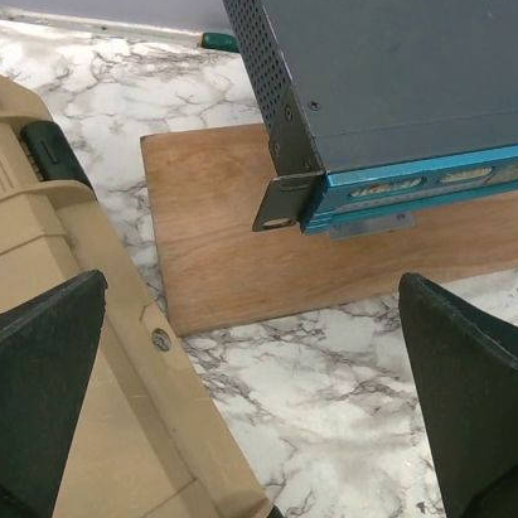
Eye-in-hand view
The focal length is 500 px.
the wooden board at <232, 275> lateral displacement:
3.3 cm to the left
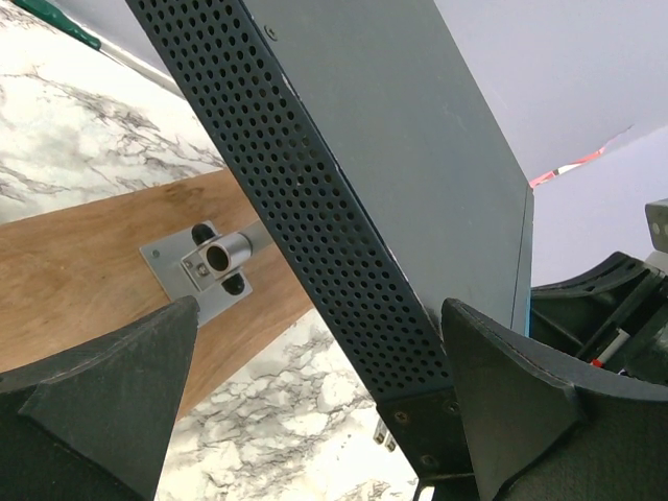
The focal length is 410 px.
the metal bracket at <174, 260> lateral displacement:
16.6 cm to the left
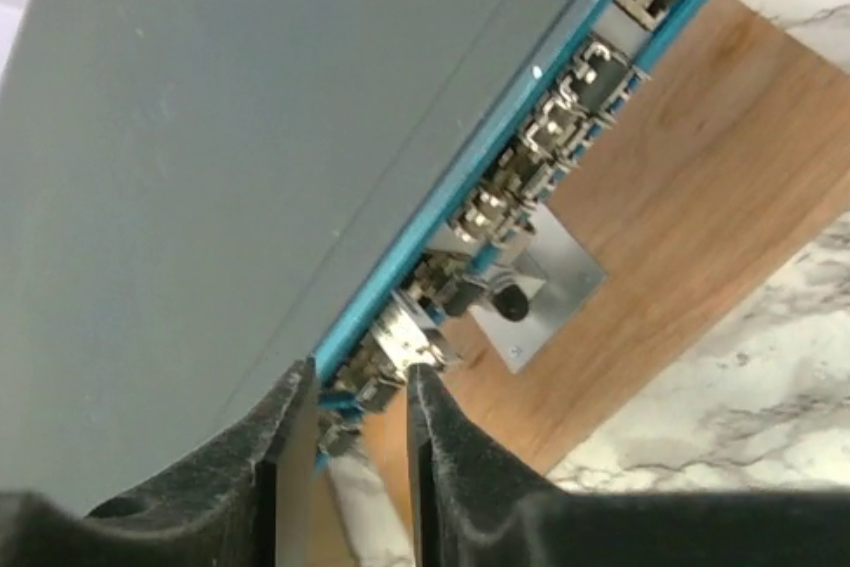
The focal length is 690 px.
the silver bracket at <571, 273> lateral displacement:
12.8 cm to the right
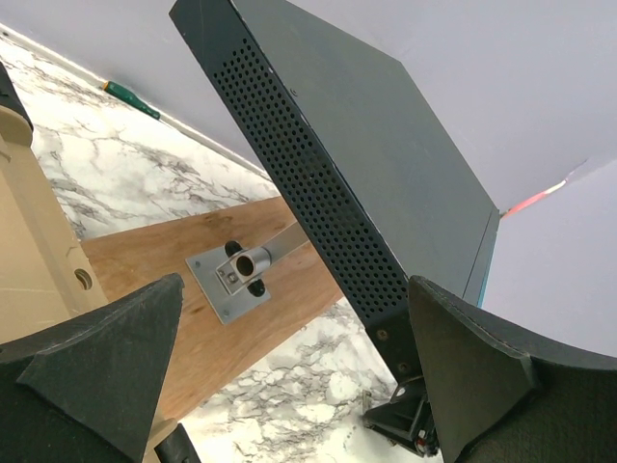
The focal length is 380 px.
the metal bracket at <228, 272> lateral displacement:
10.5 cm to the left
